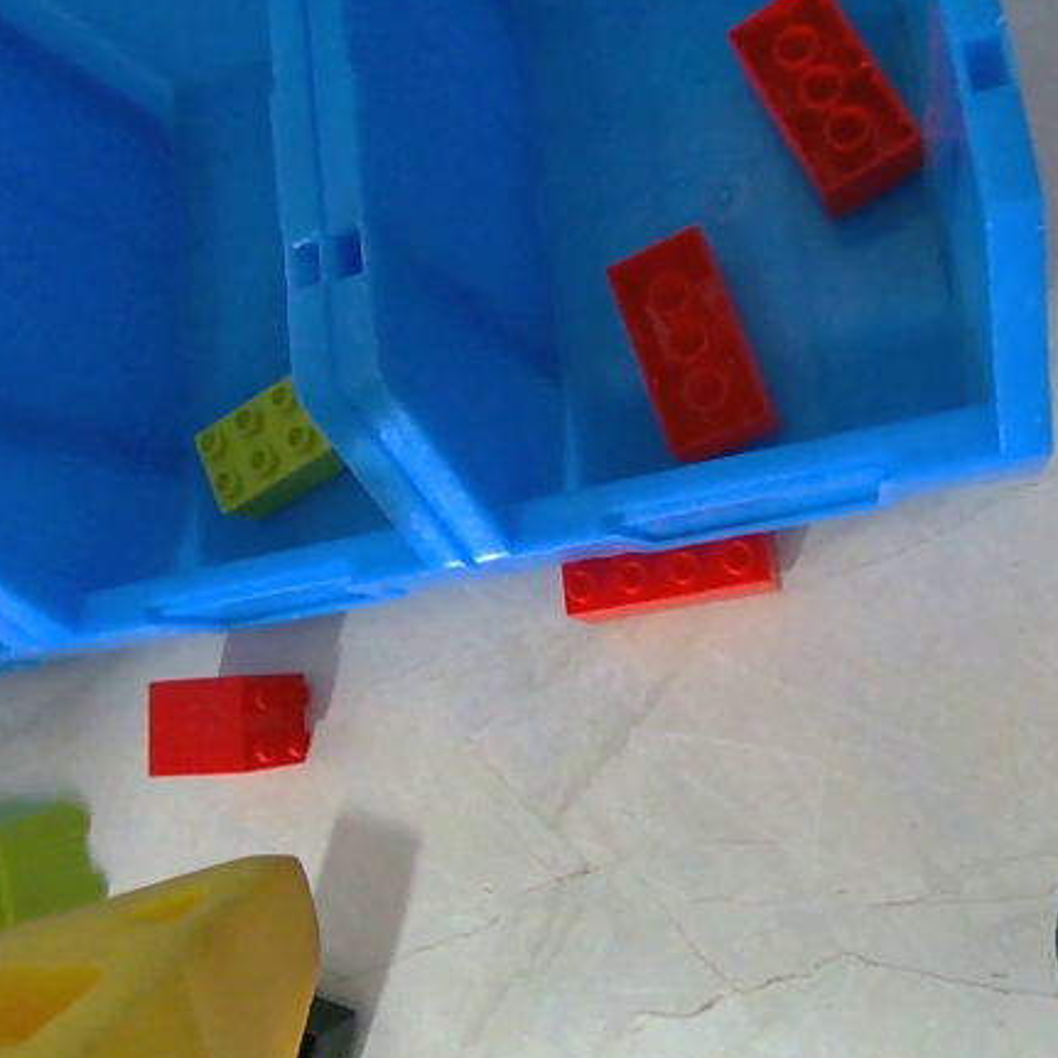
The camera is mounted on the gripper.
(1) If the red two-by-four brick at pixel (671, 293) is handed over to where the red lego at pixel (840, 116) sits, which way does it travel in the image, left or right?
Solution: right
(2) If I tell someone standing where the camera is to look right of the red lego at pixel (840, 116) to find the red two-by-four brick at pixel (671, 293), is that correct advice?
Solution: no
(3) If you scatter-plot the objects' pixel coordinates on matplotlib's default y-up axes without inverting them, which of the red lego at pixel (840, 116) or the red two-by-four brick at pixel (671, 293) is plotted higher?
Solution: the red two-by-four brick
